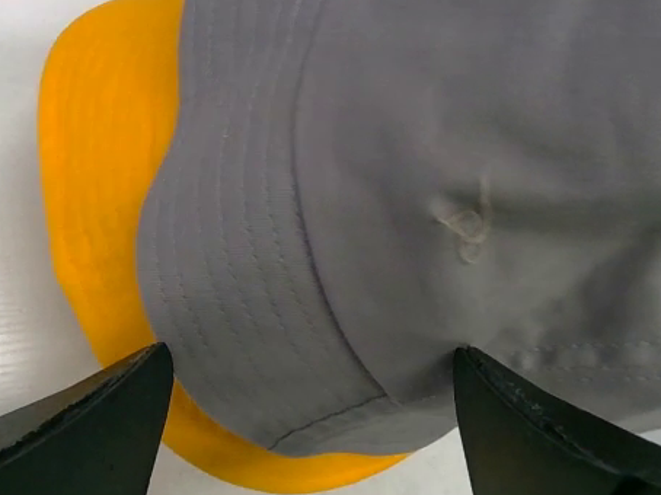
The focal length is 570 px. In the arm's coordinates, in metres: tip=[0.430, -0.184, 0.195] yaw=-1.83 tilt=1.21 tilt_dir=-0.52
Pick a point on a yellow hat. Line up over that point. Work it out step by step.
Yellow hat: pixel (108, 93)
Where the gripper would land: (314, 356)
Gap right in the picture ≈ -0.050 m
Gap up in the picture ≈ 0.087 m
Picture right, in the arm's axes = (cos(yaw), sin(yaw)) = (cos(-1.83), sin(-1.83)) = (-0.256, -0.967)
Picture up, in the arm's axes = (-sin(yaw), cos(yaw)) = (0.967, -0.256)
Move = gap right × picture right + gap up × picture up = -0.050 × (-0.256, -0.967) + 0.087 × (0.967, -0.256) = (0.097, 0.026) m
Goal = tip + move = (0.430, -0.184) + (0.097, 0.026) = (0.527, -0.158) m
Distance to move = √(0.097² + 0.026²) = 0.100 m
Lined up before the move (within 0.02 m)? 0.100 ≥ 0.02, so no
